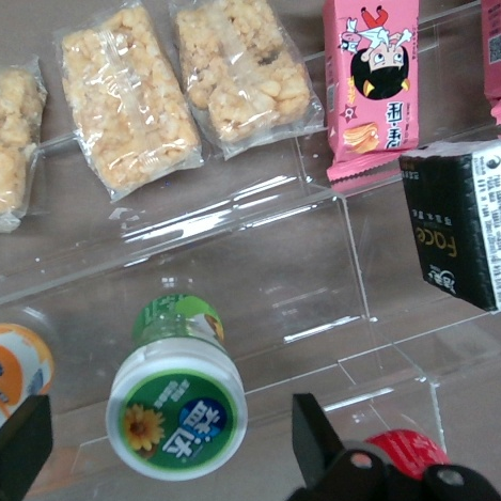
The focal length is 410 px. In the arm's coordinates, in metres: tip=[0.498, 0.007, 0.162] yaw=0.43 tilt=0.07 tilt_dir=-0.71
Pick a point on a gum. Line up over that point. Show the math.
Gum: pixel (176, 401)
Going straight down, the gripper lands at: (175, 398)
Gap right in the picture ≈ 0.000 m
Gap up in the picture ≈ 0.000 m
Picture right, in the arm's axes = (cos(yaw), sin(yaw)) = (cos(0.43), sin(0.43)) = (0.909, 0.417)
Picture up, in the arm's axes = (-sin(yaw), cos(yaw)) = (-0.417, 0.909)
Move = gap right · picture right + gap up · picture up = 0.000 · (0.909, 0.417) + 0.000 · (-0.417, 0.909) = (0.000, 0.000) m
Target = tip + move = (0.498, 0.007) + (0.000, 0.000) = (0.498, 0.007) m
Distance to move = √(0.000² + 0.000²) = 0.000 m
Lined up to begin with (within 0.02 m)? 0.000 < 0.02, so yes
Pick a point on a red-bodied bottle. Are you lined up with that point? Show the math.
Red-bodied bottle: pixel (400, 450)
Going straight down, the gripper lands at: (175, 398)
Gap right in the picture ≈ 0.094 m
Gap up in the picture ≈ -0.033 m
Picture right, in the arm's axes = (cos(yaw), sin(yaw)) = (cos(0.43), sin(0.43)) = (0.909, 0.417)
Picture up, in the arm's axes = (-sin(yaw), cos(yaw)) = (-0.417, 0.909)
Move = gap right · picture right + gap up · picture up = 0.094 · (0.909, 0.417) + (-0.033) · (-0.417, 0.909) = (0.099, 0.009) m
Target = tip + move = (0.498, 0.007) + (0.099, 0.009) = (0.597, 0.016) m
Distance to move = √(0.099² + 0.009²) = 0.099 m
Lined up (within 0.02 m)? 0.099 ≥ 0.02, so no
